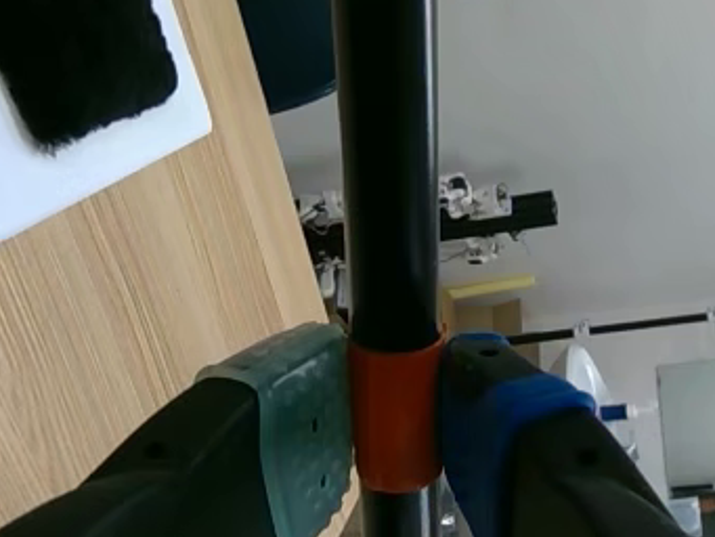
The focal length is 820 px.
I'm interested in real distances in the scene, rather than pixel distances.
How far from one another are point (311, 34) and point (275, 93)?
0.052 meters

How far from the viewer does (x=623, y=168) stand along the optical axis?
6.406 feet

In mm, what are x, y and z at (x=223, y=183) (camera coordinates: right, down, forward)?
(-86, -55, 561)

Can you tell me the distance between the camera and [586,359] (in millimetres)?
2234

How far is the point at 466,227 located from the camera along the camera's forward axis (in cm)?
196.7

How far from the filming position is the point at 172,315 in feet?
1.583

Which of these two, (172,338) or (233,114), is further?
(233,114)

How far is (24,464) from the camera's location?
1.189 feet

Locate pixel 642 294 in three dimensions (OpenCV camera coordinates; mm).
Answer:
(891, 79, 2483)

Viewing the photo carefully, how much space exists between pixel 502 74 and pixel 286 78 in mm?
1173

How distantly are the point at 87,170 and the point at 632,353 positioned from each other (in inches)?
96.07

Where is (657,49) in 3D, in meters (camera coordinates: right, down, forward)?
(0.607, -0.446, 1.631)

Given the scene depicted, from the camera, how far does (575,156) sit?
192.8 cm

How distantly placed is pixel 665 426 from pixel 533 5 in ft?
4.732

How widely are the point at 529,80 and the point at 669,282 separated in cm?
98.5

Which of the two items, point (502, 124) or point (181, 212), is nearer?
point (181, 212)

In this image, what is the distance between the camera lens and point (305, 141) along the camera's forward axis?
6.590ft

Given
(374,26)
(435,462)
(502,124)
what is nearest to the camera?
(374,26)

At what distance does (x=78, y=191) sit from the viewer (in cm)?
30.3

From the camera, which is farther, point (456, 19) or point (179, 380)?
point (456, 19)

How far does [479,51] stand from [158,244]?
133.9 centimetres

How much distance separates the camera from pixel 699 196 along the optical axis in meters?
2.024

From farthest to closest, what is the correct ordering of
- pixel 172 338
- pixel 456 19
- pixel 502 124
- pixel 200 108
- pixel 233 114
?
pixel 502 124, pixel 456 19, pixel 233 114, pixel 172 338, pixel 200 108
